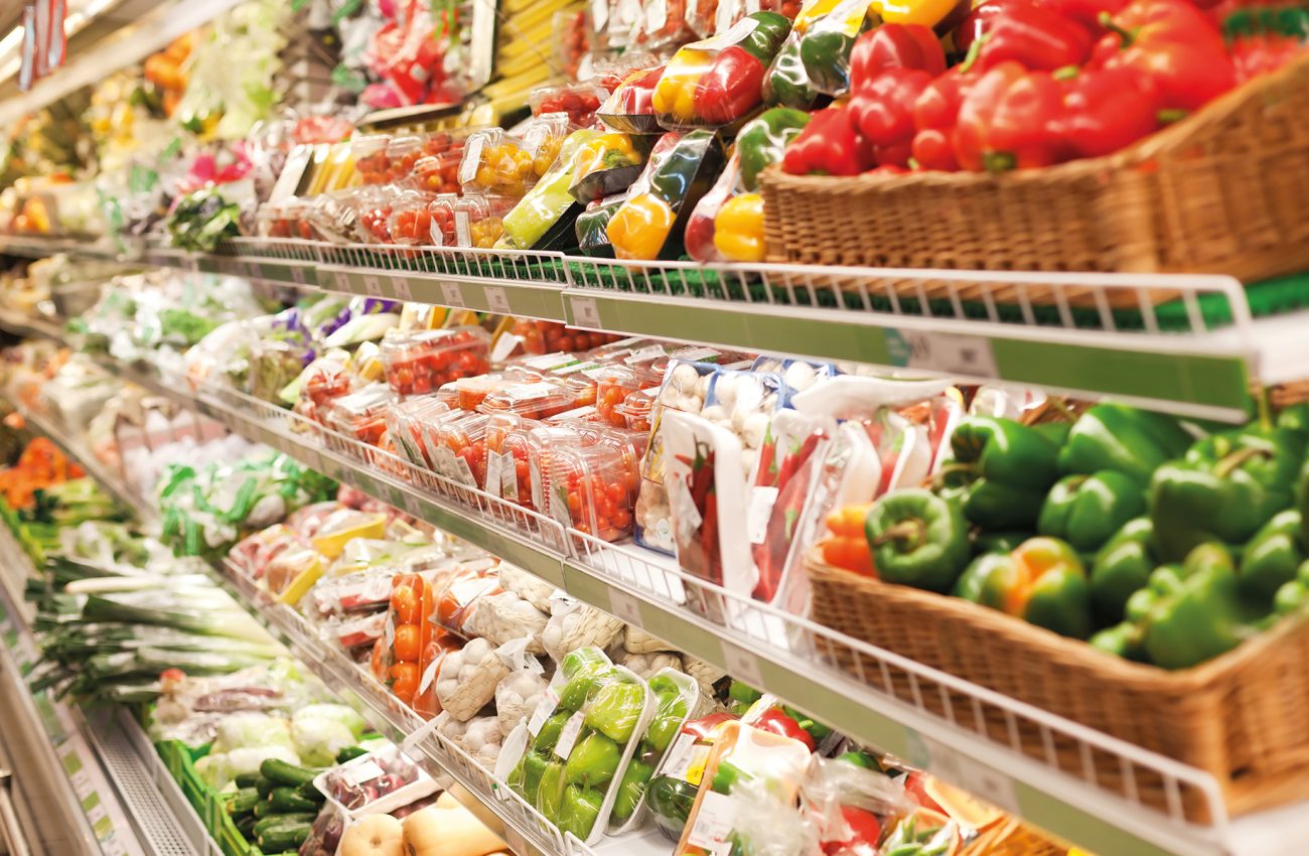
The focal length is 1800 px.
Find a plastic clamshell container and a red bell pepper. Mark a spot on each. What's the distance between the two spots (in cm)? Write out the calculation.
Plastic clamshell container: at (372, 773), depth ~ 223.9 cm
Red bell pepper: at (1011, 121), depth ~ 115.1 cm
Gap across the image ~ 85.4 cm
Depth gap = 223.9 - 115.1 = 108.8 cm
Total distance = sqrt(gap across the image**2 + depth gap**2) = sqrt(85.4**2 + 108.8**2) = 138.3 cm
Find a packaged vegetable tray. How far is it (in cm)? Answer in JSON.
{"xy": [580, 742], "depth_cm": 178.9}
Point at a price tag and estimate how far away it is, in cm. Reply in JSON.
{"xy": [941, 352], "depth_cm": 118.4}
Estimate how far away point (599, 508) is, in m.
1.73
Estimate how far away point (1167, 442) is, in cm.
125.0
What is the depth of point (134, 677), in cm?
286.1
